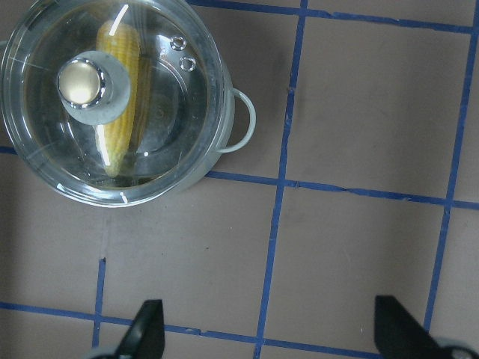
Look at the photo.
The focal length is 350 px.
Prompt: The lid near x=114, y=82 is to the right of the end effector, true? Reply YES or NO.
Response: NO

Prompt: How far do you have to raise or lower the gripper, in its own frame, to point straight at the lid near x=114, y=82?
Response: up: 129 mm

Prompt: Going 80 mm along the direction the fingers point: short of the lid near x=114, y=82 still? Reply YES or NO.
Response: YES

